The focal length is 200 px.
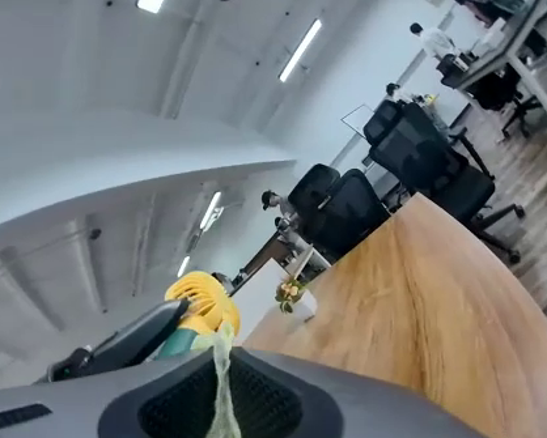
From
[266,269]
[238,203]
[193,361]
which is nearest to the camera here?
[193,361]

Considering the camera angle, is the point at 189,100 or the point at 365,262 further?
the point at 189,100

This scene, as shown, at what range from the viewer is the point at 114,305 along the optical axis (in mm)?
4272

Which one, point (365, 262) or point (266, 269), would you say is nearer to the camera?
point (365, 262)

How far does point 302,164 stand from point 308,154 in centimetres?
25.1

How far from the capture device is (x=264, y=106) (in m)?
4.483

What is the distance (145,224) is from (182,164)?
107.95 inches

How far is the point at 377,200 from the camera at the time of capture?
117.2cm

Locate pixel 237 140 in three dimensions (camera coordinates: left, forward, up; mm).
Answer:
(618, 3578, 1469)

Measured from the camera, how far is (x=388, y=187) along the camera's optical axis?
4.286 metres

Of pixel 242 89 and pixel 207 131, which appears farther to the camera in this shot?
pixel 242 89

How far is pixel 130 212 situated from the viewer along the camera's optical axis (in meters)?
3.314

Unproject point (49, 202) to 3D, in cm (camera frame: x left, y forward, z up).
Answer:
(144.1, 79.5, 18.4)

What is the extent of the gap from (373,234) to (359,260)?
0.171 meters

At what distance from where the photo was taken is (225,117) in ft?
12.559

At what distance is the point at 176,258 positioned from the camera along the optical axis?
5.797 meters

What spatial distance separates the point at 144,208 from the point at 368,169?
4909 millimetres

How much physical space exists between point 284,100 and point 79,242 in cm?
551.4

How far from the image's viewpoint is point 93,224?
2.654m

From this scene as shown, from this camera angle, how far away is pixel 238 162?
2.846 meters

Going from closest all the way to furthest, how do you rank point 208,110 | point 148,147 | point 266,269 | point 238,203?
point 266,269 → point 148,147 → point 208,110 → point 238,203

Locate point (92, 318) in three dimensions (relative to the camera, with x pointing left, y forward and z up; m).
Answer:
(4.980, 3.587, -2.704)

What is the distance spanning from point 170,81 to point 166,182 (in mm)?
1793
